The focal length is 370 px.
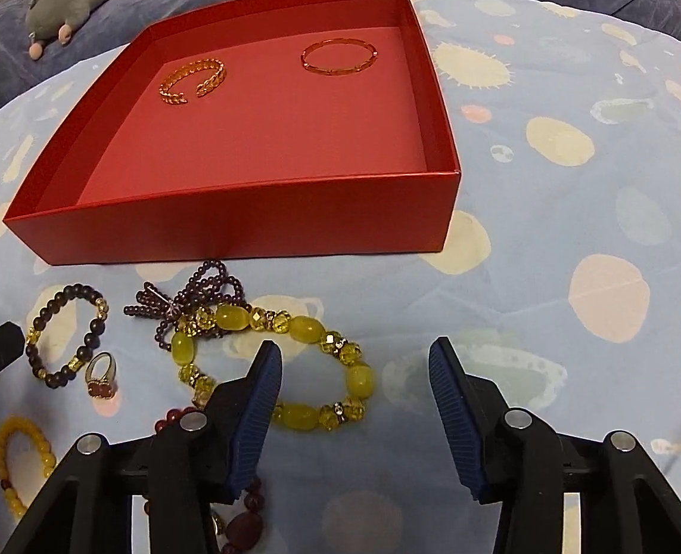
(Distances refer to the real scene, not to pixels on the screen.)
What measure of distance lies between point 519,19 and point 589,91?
0.14 meters

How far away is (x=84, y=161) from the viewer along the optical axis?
0.21 m

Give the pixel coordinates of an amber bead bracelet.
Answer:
[21, 454]

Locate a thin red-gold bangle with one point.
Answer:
(338, 58)

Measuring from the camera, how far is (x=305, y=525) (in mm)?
113

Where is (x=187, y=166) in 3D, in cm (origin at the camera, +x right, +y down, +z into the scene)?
(-9.5, -6.7, 20.8)

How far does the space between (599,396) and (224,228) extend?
170 millimetres

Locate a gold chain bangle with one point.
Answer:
[192, 80]

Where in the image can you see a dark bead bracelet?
(40, 320)

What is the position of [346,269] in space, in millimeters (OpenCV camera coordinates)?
(3, -3, 161)

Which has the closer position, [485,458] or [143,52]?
[485,458]

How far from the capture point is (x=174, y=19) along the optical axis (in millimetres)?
254

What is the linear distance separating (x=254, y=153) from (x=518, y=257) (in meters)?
0.15

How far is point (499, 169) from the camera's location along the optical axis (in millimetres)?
178

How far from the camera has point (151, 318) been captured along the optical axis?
16.1cm

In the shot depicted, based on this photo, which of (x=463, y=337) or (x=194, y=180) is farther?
(x=194, y=180)

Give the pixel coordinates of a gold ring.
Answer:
[102, 374]

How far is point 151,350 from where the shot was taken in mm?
154

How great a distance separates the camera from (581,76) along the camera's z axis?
21.8 centimetres

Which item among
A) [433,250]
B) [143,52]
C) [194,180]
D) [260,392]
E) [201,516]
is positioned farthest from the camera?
[143,52]

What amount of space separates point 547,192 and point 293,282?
0.14 m

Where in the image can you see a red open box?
[235, 220]

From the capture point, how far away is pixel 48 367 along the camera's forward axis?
0.506 feet
